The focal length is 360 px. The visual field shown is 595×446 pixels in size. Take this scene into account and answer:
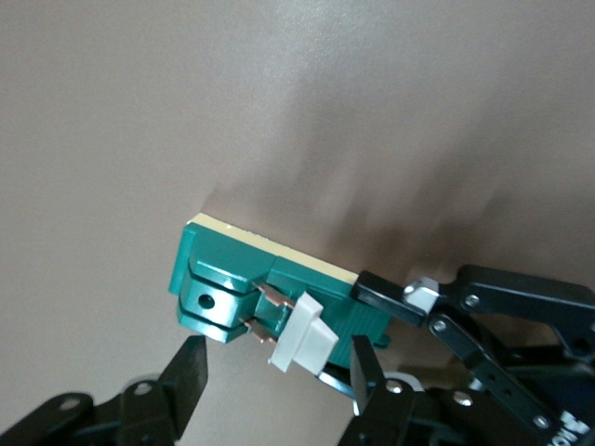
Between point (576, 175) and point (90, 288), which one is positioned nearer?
point (576, 175)

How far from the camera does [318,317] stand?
0.170 metres

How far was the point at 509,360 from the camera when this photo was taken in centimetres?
16.5

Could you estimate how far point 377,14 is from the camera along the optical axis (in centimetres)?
16.5

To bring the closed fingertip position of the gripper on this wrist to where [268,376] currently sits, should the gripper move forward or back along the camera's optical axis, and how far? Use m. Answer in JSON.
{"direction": "forward", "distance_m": 0.077}

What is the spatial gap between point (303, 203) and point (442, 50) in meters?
0.100

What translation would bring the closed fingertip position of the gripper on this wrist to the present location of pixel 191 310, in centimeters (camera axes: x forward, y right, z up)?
(1.2, -4.3, 1.7)

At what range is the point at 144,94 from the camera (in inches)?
7.61

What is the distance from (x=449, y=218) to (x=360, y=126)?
6.8cm

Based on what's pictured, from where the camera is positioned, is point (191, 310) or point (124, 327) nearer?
point (191, 310)

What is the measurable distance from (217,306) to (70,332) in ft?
0.507

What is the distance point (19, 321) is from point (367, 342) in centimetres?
25.8

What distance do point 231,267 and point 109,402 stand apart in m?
0.073

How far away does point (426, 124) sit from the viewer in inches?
6.97

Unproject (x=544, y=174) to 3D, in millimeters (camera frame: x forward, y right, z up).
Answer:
(176, 121, 25)

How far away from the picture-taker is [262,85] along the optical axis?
183 mm

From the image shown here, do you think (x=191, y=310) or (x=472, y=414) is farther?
(x=191, y=310)

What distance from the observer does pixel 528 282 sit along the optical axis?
0.163 m

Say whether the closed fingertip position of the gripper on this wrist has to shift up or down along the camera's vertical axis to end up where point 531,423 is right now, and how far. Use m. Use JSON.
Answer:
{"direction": "down", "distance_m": 0.028}

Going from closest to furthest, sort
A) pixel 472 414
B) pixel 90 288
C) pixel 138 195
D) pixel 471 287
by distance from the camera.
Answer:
1. pixel 472 414
2. pixel 471 287
3. pixel 138 195
4. pixel 90 288

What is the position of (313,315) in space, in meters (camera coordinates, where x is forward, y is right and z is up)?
(0.165, 0.006, -0.042)

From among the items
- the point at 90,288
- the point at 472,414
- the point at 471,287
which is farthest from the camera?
the point at 90,288

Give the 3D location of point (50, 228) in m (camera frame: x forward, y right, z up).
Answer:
(0.229, -0.161, -0.002)

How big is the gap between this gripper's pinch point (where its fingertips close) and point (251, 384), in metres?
0.098

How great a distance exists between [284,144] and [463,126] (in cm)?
8.9

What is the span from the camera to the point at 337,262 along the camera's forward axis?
0.207 m

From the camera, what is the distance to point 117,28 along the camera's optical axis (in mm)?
185
